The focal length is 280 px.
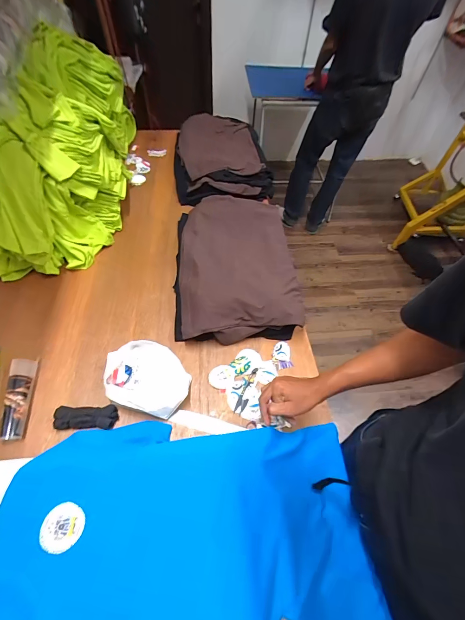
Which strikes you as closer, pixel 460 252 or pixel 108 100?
pixel 108 100

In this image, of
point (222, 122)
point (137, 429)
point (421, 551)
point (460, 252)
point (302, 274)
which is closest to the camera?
point (421, 551)

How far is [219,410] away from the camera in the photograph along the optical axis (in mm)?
665

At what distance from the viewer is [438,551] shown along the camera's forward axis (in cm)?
30.3

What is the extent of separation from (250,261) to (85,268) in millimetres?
511

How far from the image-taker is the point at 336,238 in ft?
7.42

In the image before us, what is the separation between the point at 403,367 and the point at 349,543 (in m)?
0.36

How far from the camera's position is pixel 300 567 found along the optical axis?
19.53 inches

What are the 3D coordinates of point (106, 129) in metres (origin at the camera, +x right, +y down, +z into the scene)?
(-0.402, -0.577, 0.905)

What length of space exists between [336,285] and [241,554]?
5.691ft

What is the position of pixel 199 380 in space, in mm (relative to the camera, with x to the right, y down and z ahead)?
(-82, 175, 708)

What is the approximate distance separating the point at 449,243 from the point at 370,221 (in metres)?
0.64

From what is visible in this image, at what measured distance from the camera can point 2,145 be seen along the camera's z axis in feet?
2.26

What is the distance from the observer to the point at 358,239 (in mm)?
2262

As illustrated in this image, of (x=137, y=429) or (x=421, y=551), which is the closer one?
(x=421, y=551)

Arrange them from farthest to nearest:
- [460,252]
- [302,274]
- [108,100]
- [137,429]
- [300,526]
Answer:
[460,252]
[302,274]
[108,100]
[137,429]
[300,526]

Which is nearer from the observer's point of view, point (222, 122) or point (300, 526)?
point (300, 526)

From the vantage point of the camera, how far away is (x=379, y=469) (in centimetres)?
43.2

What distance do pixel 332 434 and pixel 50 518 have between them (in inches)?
21.95

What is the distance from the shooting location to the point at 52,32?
853 millimetres

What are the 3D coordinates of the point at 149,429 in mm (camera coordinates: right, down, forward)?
(-181, 261, 618)

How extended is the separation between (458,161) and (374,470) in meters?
2.60

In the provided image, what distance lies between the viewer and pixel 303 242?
2180 mm
